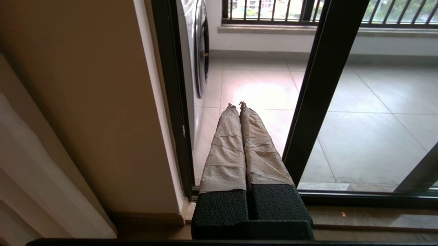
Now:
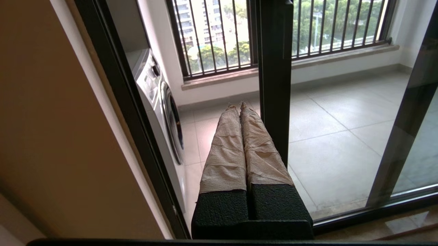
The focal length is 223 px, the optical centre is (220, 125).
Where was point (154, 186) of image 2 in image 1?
[167, 86]
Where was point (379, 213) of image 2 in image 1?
[409, 203]
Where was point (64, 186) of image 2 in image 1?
[58, 29]
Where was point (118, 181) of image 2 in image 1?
[126, 48]
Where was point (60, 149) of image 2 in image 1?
out of view
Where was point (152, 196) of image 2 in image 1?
[163, 98]
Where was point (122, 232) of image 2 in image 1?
[120, 124]
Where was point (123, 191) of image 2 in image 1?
[129, 65]
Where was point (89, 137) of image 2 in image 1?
out of view
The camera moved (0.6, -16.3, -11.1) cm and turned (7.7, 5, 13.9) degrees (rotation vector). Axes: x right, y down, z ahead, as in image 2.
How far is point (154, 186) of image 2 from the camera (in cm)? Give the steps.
Match in image 1: (167, 86)
Lens distortion: small
Without the rotation = (167, 86) rotated by (-7.7, -5, -13.9) degrees = (142, 132)
Disparity in y = 132 - 186 = -54 px
Pixels from centre = 132 - 125 = 7 px
Depth = (focal length * move down - pixels from centre * move ahead) / disparity = (223 * (-16.3) - 7 * (-11.1)) / (-54) = (-3634.9 - (-77.7)) / (-54) = -3557.2 / (-54) = 65.9 cm
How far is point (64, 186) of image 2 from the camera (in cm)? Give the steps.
Match in image 1: (58, 29)
Lens distortion: small
Without the rotation = (58, 29) rotated by (-7.7, -5, -13.9) degrees = (17, 102)
Disparity in y = 102 - 186 = -84 px
Pixels from centre = 102 - 125 = -23 px
Depth = (focal length * move down - pixels from centre * move ahead) / disparity = (223 * (-16.3) - (-23) * (-11.1)) / (-84) = (-3634.9 - 255.3) / (-84) = -3890.2 / (-84) = 46.3 cm
